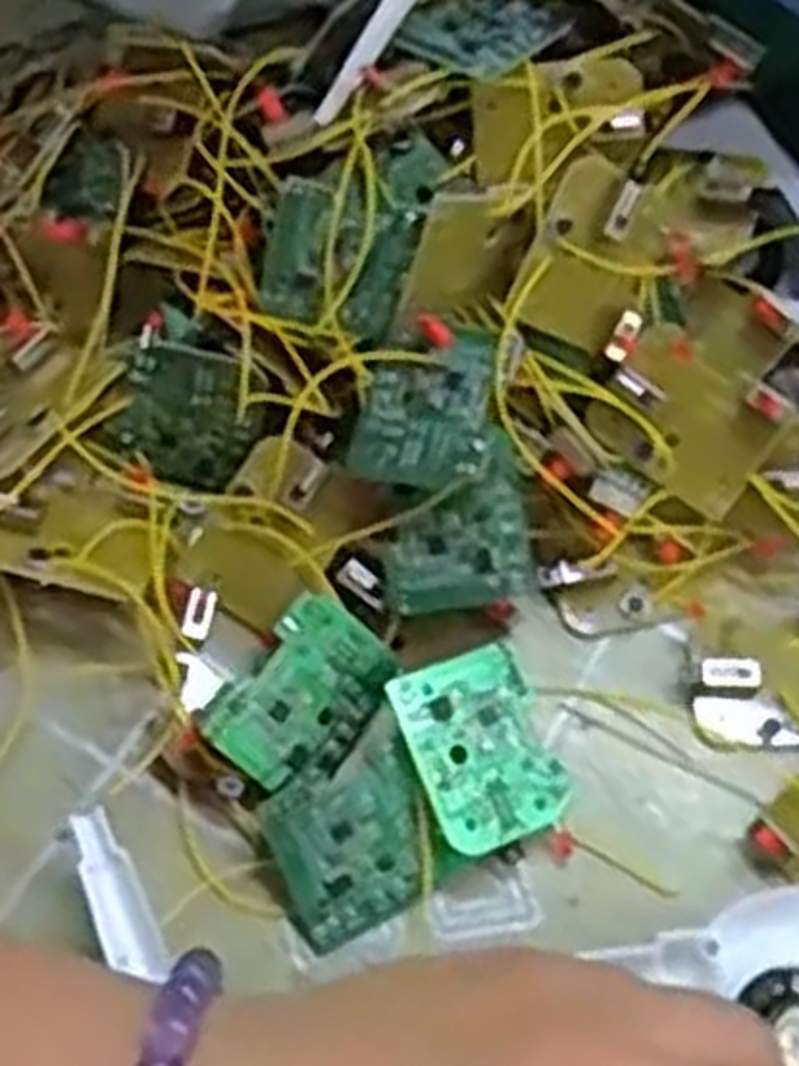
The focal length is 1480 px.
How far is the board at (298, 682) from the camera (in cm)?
33.7
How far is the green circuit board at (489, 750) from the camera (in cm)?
33.5
